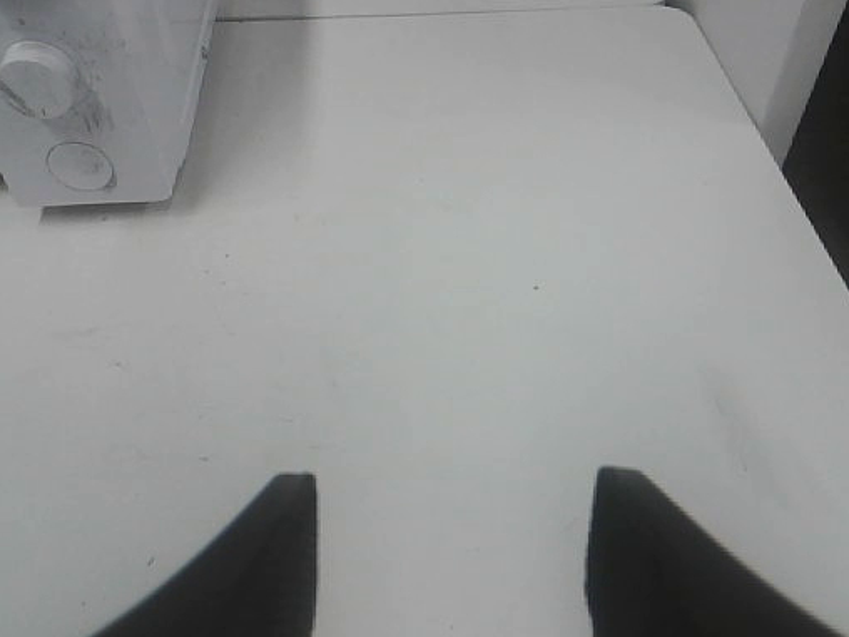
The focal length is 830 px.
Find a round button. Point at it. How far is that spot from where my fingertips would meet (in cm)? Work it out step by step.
Where the fingertips would meet: pixel (454, 533), depth ≈ 12.0 cm
Round button: pixel (79, 166), depth ≈ 48.8 cm
Forward = object depth − fingertip depth = 48.8 − 12.0 = 36.8 cm
Right of the fingertips ≈ -21.7 cm
Down from the fingertips ≈ -11.8 cm
Distance = √(forward² + right² + down²) = √(36.8² + (-21.7)² + (-11.8)²) = 44.3 cm
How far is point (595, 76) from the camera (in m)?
0.643
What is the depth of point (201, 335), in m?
0.461
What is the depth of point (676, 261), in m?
0.506
